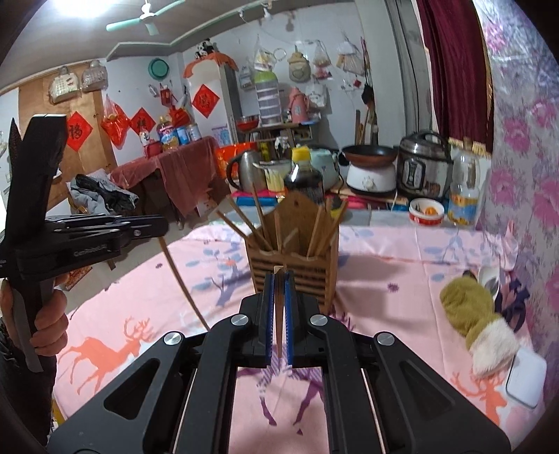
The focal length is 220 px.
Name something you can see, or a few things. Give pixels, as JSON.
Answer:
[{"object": "white box", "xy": [526, 377]}]

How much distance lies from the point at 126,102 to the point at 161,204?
142.6 cm

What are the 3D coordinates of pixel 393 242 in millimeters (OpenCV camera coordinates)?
(295, 49, 504)

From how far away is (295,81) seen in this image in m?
2.043

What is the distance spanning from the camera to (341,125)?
7.143 feet

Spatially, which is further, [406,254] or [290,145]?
[290,145]

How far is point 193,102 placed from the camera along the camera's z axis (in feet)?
7.307

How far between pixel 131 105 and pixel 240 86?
1.423 metres

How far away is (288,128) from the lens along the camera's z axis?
2.004m

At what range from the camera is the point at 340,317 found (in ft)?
1.090

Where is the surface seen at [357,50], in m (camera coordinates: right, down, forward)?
(0.816, -1.808, 1.598)

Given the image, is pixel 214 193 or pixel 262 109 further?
pixel 214 193

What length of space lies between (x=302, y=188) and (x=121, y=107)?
2744 mm

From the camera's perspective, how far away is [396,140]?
6.125ft

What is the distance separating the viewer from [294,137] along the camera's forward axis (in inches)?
83.18

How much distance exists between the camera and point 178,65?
227.1 centimetres

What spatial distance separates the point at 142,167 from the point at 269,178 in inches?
48.51

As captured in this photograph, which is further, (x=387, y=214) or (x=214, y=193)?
(x=214, y=193)
